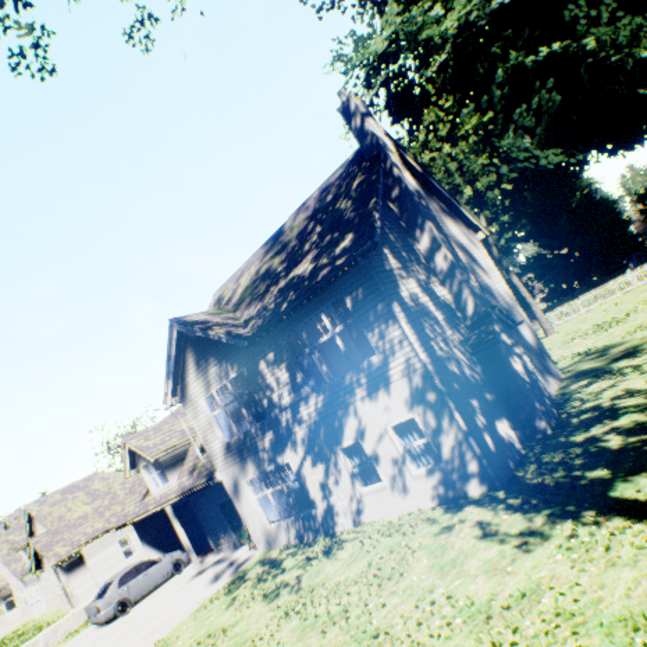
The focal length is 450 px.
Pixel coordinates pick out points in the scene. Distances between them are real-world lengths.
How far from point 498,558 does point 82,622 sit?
74.4ft

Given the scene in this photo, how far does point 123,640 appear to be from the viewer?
14312 millimetres

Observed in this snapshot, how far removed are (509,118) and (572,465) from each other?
29.9 meters

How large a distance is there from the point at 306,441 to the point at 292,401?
1.40 meters

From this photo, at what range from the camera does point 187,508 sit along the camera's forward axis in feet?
76.2

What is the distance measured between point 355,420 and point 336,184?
342 inches

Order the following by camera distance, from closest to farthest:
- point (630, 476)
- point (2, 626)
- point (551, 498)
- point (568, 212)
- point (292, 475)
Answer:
point (630, 476)
point (551, 498)
point (292, 475)
point (2, 626)
point (568, 212)

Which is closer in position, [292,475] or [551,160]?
[292,475]

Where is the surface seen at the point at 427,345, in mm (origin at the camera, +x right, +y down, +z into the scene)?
(2679, 631, 11799)

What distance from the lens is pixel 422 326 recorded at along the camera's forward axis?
12.1m

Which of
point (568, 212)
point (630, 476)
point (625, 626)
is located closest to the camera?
point (625, 626)

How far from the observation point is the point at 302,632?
8704 mm

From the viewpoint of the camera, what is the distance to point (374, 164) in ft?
47.7

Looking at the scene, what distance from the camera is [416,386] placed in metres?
11.8

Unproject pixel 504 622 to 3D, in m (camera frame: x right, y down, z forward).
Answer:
(2.59, 4.30, 6.16)

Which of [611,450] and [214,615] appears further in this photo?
[214,615]

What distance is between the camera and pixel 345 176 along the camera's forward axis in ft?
53.7

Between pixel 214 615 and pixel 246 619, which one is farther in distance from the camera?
pixel 214 615

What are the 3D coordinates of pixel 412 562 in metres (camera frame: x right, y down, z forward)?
(1.93, 5.23, 9.36)

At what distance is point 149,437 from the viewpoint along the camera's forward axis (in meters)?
20.2

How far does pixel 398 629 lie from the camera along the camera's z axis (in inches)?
284

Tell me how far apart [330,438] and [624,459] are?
739 centimetres

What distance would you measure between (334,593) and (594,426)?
26.0 feet
